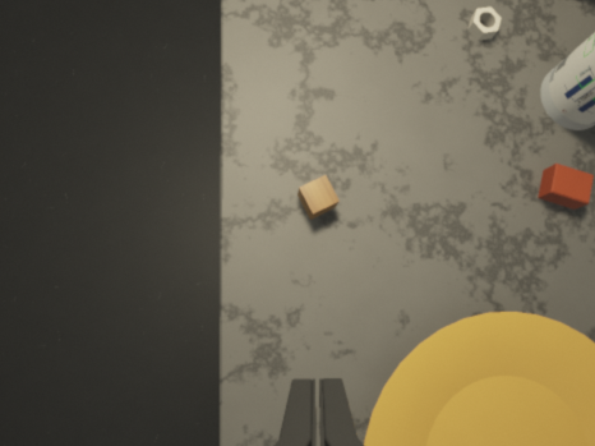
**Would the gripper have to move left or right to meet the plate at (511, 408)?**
right

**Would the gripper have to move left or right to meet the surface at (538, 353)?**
right

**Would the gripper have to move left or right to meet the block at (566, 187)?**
right

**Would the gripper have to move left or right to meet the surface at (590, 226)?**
right

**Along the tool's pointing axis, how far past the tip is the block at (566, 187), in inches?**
12 inches

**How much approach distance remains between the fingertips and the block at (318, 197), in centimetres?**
28 centimetres

